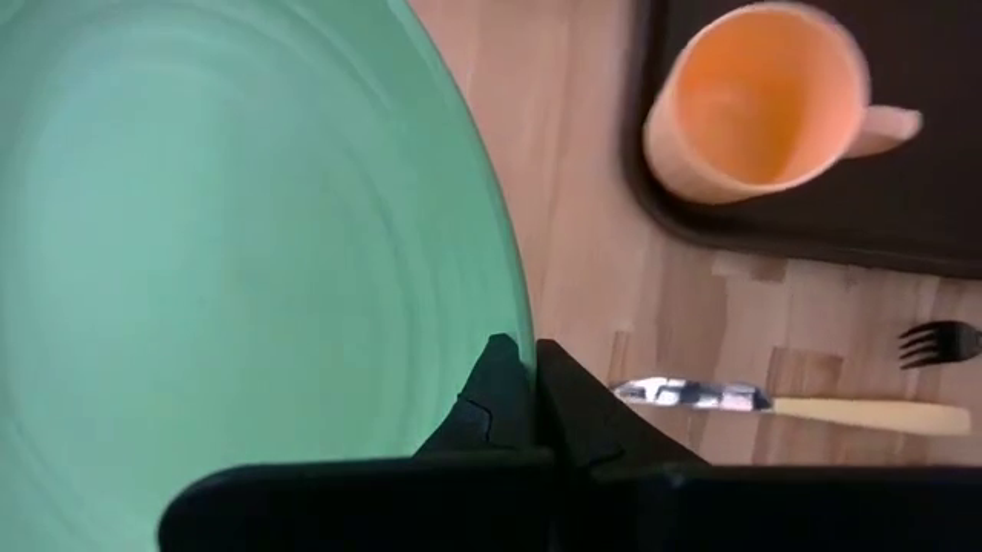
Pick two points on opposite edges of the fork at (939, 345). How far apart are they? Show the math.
Real span ≈ 2.6 cm
Edges: (936, 321), (942, 362)
Apparent span = sqrt((942 - 936)^2 + (362 - 321)^2) = 41 px
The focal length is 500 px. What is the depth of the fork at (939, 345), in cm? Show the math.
Distance from the camera = focal length * real span / apparent span = 500 * 2.6 / 41 = 31.7 cm
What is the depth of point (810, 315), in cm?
31.6
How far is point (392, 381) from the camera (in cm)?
12.8
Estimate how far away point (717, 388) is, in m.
0.33
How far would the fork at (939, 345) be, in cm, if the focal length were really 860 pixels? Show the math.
Distance from the camera = focal length * real span / apparent span = 860 * 2.6 / 41 = 54.5 cm
